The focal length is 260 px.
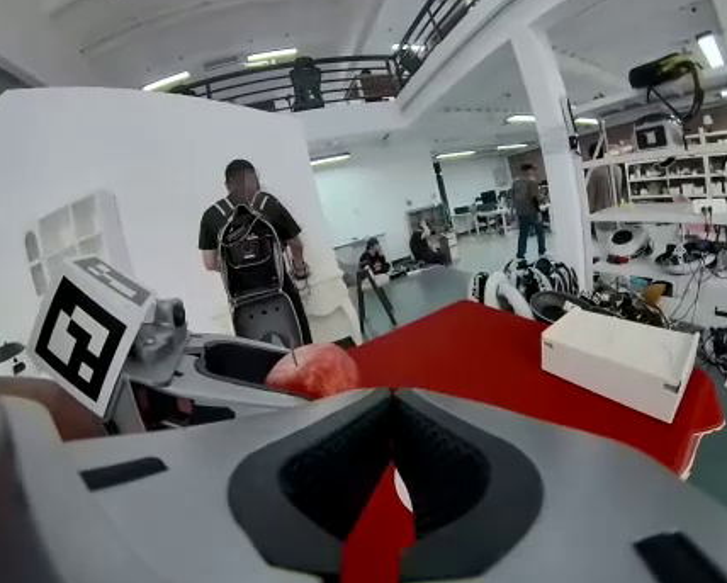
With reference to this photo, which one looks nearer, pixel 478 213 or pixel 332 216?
pixel 332 216

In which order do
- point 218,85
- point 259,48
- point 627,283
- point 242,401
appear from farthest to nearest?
1. point 259,48
2. point 218,85
3. point 627,283
4. point 242,401

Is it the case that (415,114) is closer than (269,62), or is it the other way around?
(415,114)

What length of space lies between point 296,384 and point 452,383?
38.6 centimetres

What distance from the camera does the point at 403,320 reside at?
265.9 cm

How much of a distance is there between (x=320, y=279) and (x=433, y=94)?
9.013 ft

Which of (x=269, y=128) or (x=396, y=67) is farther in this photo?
(x=396, y=67)

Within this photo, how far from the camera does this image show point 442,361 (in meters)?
0.559

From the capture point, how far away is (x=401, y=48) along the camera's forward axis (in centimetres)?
304.2

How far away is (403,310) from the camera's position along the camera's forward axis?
9.523ft

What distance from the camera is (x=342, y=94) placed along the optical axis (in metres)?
3.608

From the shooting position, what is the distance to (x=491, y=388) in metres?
0.427

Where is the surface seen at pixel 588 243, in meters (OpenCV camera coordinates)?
(1.828, -0.359, 1.603)

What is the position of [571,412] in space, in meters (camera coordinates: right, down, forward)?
(0.310, 0.196, 0.303)

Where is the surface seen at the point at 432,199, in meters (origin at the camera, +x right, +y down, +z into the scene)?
(1.403, -1.905, 4.968)

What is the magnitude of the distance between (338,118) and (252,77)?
1.712 meters

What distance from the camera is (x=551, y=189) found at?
5.510 ft

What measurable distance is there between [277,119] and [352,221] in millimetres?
2904

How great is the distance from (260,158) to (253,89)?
260.2cm

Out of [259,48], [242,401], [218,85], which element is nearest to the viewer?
[242,401]

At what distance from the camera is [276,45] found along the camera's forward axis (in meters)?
4.421

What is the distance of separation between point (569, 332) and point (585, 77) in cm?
447.2

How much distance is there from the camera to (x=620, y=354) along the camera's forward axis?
0.878ft
